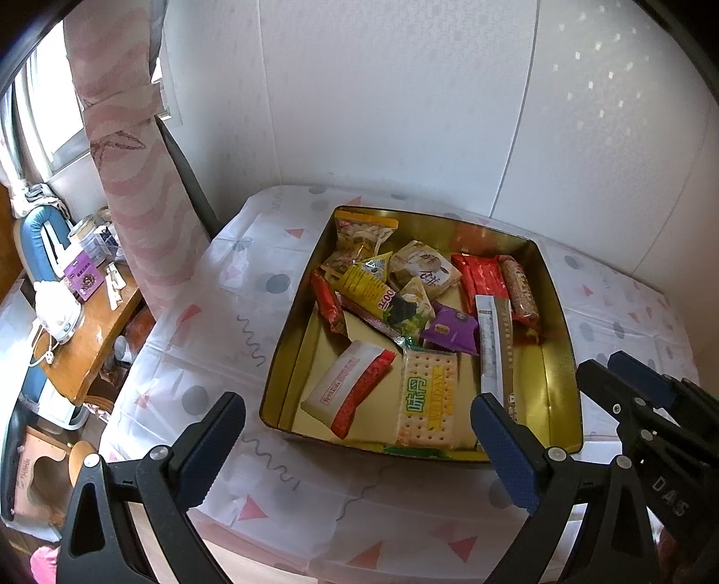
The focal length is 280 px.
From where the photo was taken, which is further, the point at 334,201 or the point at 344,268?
the point at 334,201

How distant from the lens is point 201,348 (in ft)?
0.878

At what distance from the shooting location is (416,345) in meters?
0.246

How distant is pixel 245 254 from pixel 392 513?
13.83 inches

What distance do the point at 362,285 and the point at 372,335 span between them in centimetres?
5.1

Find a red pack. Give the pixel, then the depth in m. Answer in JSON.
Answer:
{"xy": [481, 279], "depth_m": 0.313}

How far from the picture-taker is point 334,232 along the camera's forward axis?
0.329 metres

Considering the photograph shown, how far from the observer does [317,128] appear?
0.376 metres

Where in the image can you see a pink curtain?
(130, 157)

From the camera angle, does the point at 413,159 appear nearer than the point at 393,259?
No

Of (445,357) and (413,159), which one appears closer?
(445,357)

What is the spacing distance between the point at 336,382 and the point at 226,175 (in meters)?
0.496

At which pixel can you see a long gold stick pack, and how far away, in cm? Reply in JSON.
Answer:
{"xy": [494, 355], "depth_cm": 24.1}

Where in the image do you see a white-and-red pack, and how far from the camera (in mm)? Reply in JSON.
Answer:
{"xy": [351, 387], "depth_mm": 226}

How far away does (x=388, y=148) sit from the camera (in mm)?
381

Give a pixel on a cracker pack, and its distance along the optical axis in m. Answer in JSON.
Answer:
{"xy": [427, 400], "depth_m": 0.211}

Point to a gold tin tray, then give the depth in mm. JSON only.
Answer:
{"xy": [560, 360], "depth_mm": 231}

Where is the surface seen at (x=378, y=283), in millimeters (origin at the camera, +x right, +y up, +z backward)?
(21, 30, -270)

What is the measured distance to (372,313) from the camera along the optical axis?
0.271 meters

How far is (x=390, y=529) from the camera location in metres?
0.173

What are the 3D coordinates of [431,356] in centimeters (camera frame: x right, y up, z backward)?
(6.5, -3.8, -23.6)

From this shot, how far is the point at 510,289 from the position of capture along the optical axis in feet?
0.983

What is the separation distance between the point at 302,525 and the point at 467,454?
15.5 centimetres
